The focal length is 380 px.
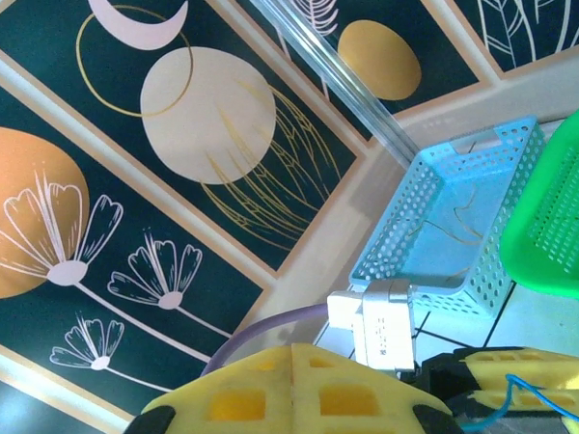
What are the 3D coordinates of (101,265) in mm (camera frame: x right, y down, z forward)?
(-311, 81, 621)

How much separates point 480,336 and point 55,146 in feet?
2.191

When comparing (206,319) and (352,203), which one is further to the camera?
(352,203)

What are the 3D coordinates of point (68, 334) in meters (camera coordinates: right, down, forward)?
(-0.356, 0.188, 0.597)

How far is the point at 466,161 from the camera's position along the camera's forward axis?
64.8 centimetres

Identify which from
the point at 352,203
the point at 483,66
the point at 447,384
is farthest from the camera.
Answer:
the point at 352,203

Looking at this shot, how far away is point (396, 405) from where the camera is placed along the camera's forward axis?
0.063m

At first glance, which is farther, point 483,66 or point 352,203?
point 352,203

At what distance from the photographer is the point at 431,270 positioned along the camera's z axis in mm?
592

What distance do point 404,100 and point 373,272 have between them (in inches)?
14.69

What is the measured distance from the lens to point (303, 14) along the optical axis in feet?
2.430

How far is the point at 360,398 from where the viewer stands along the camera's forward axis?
0.070 meters

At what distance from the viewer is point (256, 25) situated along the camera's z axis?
29.18 inches

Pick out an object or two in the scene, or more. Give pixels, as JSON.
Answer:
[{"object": "blue strand", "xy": [533, 388]}]

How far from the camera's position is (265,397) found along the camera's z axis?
6.8 centimetres

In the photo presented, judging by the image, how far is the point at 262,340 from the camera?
2.423ft

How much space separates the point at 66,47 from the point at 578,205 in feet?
2.453

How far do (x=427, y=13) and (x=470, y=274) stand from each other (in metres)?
0.412
